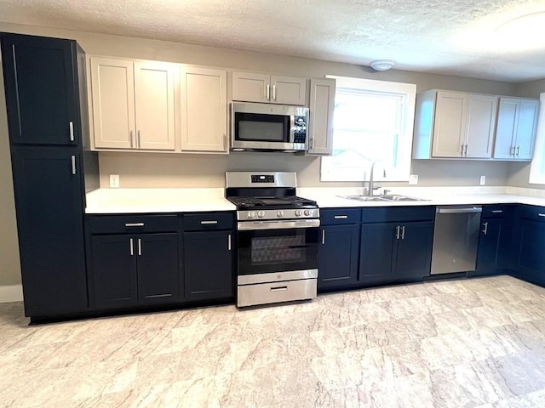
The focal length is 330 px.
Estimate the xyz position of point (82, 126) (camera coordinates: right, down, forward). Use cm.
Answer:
(-144, -59, 248)

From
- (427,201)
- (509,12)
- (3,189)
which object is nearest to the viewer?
(509,12)

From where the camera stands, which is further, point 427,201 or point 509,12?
point 427,201

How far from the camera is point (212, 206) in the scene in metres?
2.78

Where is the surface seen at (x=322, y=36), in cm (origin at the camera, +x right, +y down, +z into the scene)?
(43, -145, 283)

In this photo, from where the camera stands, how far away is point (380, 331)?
8.39ft

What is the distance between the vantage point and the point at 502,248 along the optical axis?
12.3 ft

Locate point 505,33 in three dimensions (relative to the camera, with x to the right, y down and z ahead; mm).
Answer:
(1831, -1342, 2572)

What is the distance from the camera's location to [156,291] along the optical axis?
2709 millimetres

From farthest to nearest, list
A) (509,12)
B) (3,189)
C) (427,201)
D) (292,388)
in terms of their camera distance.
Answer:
1. (427,201)
2. (3,189)
3. (509,12)
4. (292,388)

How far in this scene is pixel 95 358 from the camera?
84.5 inches

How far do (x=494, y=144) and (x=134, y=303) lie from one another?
4294mm

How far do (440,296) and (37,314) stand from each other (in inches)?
140

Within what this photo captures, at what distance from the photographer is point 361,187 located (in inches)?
152

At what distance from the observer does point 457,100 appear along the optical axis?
3.72m

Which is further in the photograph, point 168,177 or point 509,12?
point 168,177

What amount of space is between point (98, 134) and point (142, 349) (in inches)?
68.1

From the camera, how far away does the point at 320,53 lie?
329cm

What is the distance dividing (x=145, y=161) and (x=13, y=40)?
127 cm

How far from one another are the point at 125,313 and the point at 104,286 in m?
0.32

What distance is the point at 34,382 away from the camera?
1.91 meters

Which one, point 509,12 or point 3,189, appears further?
point 3,189

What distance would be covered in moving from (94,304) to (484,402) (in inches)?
108
